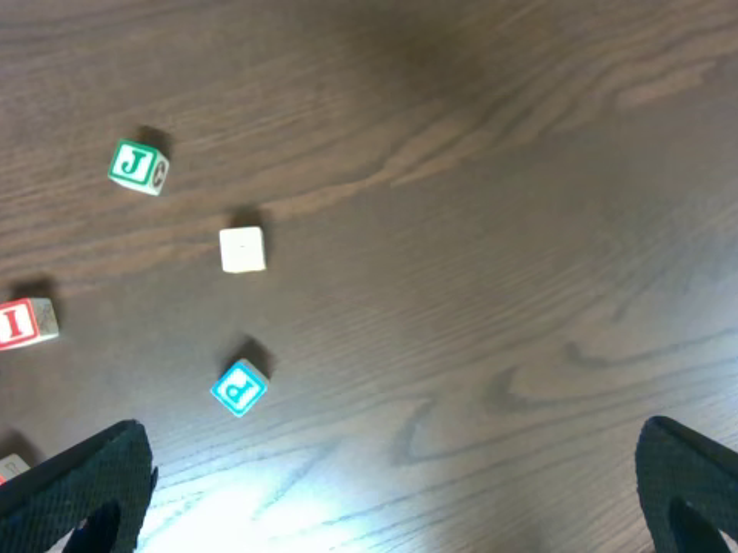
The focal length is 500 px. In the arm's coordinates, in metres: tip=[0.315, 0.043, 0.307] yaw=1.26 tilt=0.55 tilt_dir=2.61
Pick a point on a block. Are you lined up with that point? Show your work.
Block: at (23, 324)
Spot straight below the gripper: (334, 357)
Error right in the picture ≈ -0.221 m
Error up in the picture ≈ 0.024 m
Picture right, in the arm's axes = (cos(yaw), sin(yaw)) = (cos(1.26), sin(1.26)) = (0.306, 0.952)
Picture up, in the arm's axes = (-sin(yaw), cos(yaw)) = (-0.952, 0.306)
Move = error right × picture right + error up × picture up = -0.221 × (0.306, 0.952) + 0.024 × (-0.952, 0.306) = (-0.090, -0.203) m
New position = tip + move = (0.315, 0.043) + (-0.090, -0.203) = (0.225, -0.160) m
Distance to move = √((-0.090)² + (-0.203)²) = 0.222 m
Lined up (within 0.02 m)? 0.222 ≥ 0.02, so no
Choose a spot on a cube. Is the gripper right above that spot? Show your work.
Cube: at (242, 386)
Spot straight below the gripper: (334, 357)
Error right in the picture ≈ -0.069 m
Error up in the picture ≈ -0.020 m
Picture right, in the arm's axes = (cos(yaw), sin(yaw)) = (cos(1.26), sin(1.26)) = (0.306, 0.952)
Picture up, in the arm's axes = (-sin(yaw), cos(yaw)) = (-0.952, 0.306)
Move = error right × picture right + error up × picture up = -0.069 × (0.306, 0.952) + (-0.020) × (-0.952, 0.306) = (-0.002, -0.072) m
New position = tip + move = (0.315, 0.043) + (-0.002, -0.072) = (0.313, -0.029) m
Distance to move = √((-0.002)² + (-0.072)²) = 0.072 m
Lined up (within 0.02 m)? 0.072 ≥ 0.02, so no
